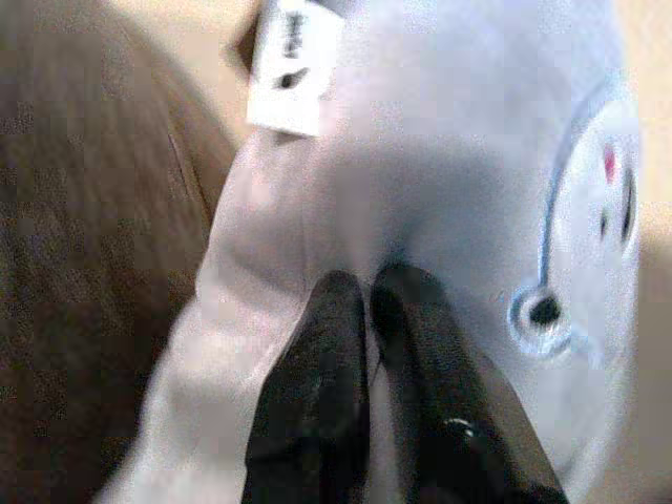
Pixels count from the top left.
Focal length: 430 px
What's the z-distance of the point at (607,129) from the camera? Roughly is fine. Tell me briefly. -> From the viewpoint of this photo, the point at (607,129) is 0.12 meters away.
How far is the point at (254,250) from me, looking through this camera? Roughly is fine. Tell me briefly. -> In camera coordinates, the point at (254,250) has a depth of 0.11 meters.
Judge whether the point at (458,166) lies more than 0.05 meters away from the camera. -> yes
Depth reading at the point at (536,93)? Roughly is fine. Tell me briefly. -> The point at (536,93) lies at roughly 0.10 meters from the camera.
